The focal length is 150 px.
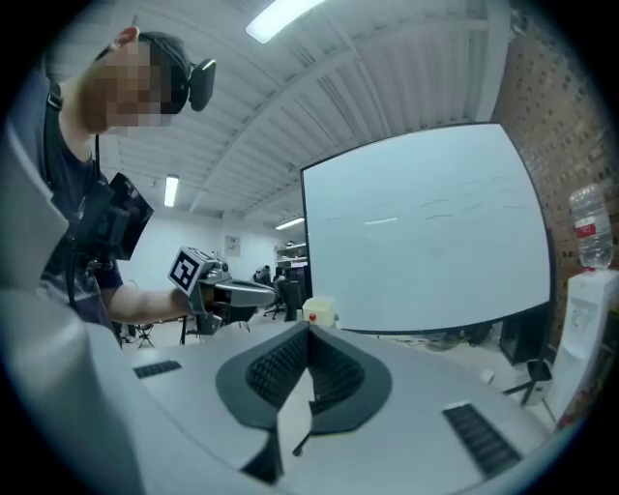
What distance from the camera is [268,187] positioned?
3174 millimetres

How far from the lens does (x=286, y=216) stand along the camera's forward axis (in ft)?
15.173

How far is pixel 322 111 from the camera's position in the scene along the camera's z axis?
4.754 ft

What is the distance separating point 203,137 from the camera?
151.2cm

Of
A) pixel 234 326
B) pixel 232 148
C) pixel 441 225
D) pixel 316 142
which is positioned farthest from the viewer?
pixel 234 326

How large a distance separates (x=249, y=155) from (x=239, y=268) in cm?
311.0

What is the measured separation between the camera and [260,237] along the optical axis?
4695 millimetres

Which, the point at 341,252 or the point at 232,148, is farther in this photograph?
the point at 232,148

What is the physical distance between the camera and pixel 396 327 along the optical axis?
1.624ft

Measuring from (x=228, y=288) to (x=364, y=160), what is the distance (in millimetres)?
757

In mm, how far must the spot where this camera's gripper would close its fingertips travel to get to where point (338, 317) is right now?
613

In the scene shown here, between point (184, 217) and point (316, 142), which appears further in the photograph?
point (184, 217)

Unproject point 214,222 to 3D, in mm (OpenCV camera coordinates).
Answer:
(-2755, -650, 3785)

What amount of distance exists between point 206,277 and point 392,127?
2.678m

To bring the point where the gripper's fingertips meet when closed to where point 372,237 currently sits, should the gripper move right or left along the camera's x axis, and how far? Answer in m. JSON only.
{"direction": "right", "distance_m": 0.278}

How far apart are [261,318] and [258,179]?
3.206 metres

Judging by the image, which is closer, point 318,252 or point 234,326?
point 318,252

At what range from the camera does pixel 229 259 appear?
153.05 inches

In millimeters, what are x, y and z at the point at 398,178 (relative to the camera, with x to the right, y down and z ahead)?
(391, -290, 540)

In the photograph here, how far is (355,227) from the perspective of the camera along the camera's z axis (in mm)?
629

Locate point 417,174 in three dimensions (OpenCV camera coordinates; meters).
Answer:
(0.462, -0.301, 0.499)

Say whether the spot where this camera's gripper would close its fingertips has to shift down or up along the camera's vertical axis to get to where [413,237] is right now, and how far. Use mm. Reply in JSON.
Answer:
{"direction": "up", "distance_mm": 84}

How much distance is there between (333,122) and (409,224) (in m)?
1.949

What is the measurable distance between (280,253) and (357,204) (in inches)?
174.07

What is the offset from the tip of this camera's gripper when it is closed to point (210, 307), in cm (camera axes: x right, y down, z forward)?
(-16.5, 5.7, 10.8)

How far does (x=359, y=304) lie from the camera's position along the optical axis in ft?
1.930

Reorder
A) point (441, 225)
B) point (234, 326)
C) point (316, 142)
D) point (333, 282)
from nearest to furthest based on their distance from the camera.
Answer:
1. point (441, 225)
2. point (333, 282)
3. point (316, 142)
4. point (234, 326)
